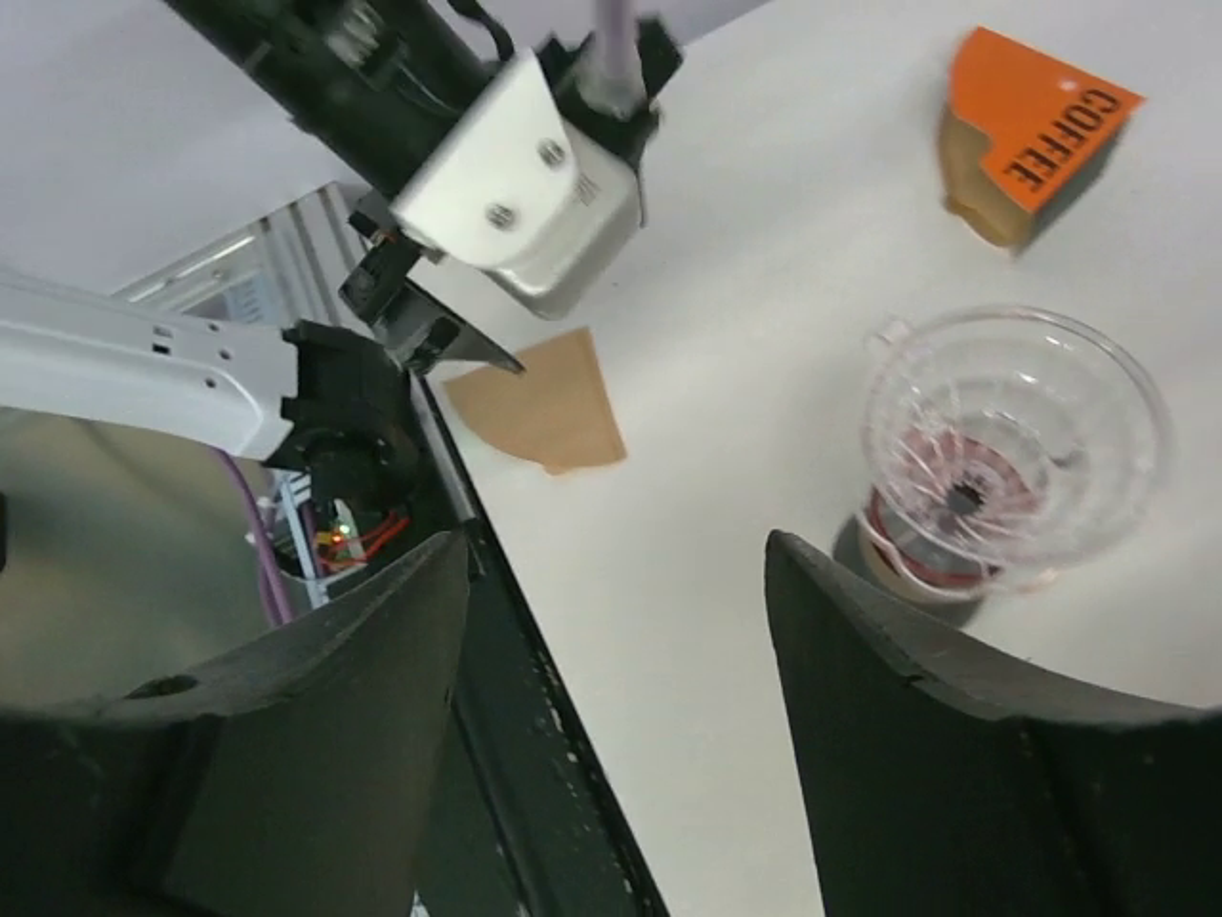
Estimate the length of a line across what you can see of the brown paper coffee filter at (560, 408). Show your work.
Real size ~ 9.9 cm
Endpoints: (479, 435), (606, 393)
Size in pixels = sqrt((606 - 479)**2 + (435 - 393)**2) = 134 px
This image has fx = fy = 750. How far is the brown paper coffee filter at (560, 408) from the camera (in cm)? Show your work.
Distance from the camera = focal length * real size / size in pixels = 750 * 9.9 / 134 = 55.4 cm
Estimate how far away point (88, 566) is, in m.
0.565
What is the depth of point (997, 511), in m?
0.321
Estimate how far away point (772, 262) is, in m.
0.563
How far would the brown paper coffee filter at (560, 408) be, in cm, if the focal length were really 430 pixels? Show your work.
Distance from the camera = focal length * real size / size in pixels = 430 * 9.9 / 134 = 31.8 cm
